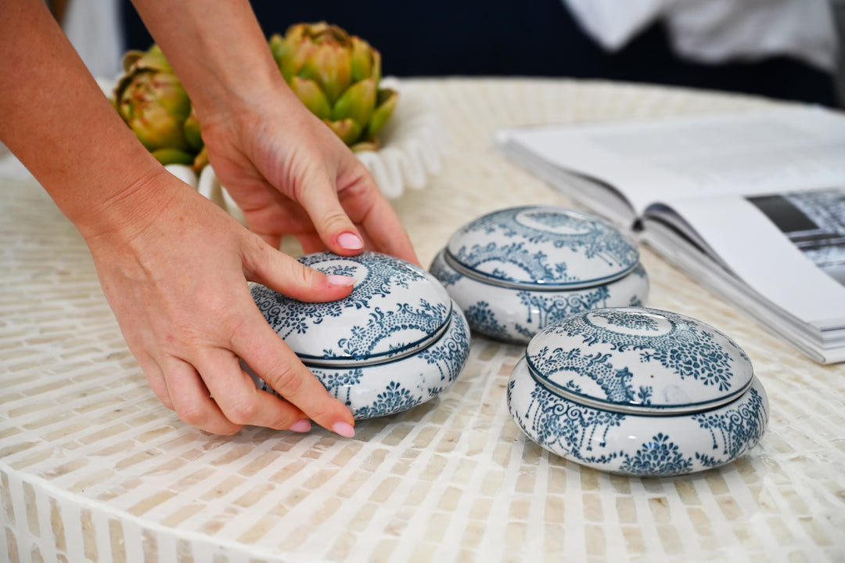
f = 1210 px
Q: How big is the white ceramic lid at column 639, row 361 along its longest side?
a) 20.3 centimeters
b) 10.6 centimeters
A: b
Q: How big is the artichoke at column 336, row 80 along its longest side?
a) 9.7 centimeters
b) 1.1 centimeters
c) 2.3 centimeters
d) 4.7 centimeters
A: a
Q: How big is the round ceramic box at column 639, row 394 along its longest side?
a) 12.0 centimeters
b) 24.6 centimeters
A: a
